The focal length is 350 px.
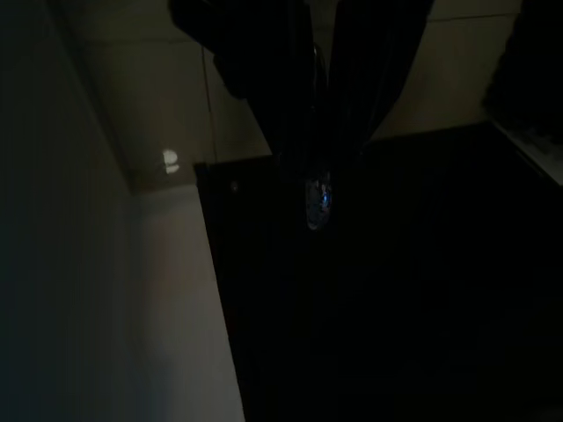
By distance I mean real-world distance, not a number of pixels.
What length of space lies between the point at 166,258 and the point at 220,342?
24.3cm

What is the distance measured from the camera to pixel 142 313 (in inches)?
29.91

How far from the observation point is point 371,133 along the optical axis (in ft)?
0.254

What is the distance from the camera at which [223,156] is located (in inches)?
38.56

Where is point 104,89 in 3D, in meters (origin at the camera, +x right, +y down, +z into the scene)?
(-0.416, -0.294, 0.799)

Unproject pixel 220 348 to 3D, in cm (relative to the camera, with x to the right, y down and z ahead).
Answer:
(-13.4, 28.5, 73.7)

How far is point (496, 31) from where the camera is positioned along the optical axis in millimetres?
893

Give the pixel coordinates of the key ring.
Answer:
[318, 200]

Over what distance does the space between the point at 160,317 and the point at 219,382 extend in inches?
7.54

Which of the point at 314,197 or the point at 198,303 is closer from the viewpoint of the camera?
the point at 314,197

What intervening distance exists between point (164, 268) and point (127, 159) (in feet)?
0.997

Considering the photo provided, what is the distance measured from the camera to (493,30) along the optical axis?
34.97 inches

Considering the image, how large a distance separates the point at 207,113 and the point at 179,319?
1.651ft

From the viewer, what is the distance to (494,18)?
2.855 ft

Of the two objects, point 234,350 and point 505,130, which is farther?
point 505,130

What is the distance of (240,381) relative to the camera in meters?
0.670

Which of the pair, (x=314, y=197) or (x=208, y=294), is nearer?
(x=314, y=197)

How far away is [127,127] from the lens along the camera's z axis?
844mm
